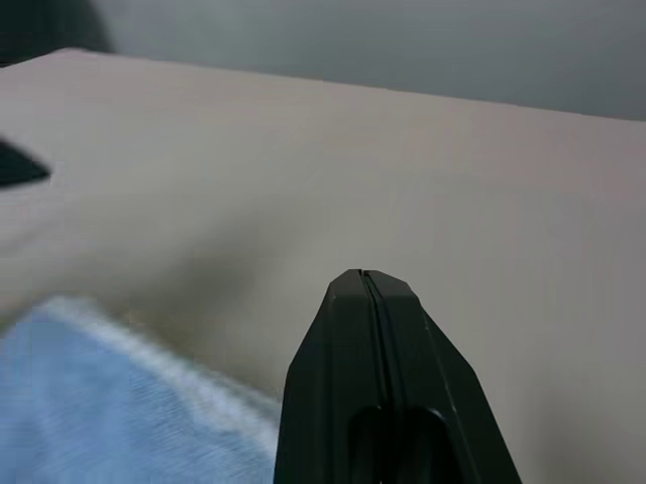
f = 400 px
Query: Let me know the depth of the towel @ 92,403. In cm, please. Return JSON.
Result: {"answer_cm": 18.0}
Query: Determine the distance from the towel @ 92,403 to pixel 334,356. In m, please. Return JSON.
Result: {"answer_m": 0.167}
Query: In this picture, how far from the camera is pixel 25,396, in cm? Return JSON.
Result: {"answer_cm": 18.5}
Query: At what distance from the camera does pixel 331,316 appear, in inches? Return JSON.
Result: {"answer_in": 2.8}
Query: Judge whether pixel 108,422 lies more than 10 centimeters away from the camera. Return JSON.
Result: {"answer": true}
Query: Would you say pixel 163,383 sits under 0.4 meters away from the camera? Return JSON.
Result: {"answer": true}
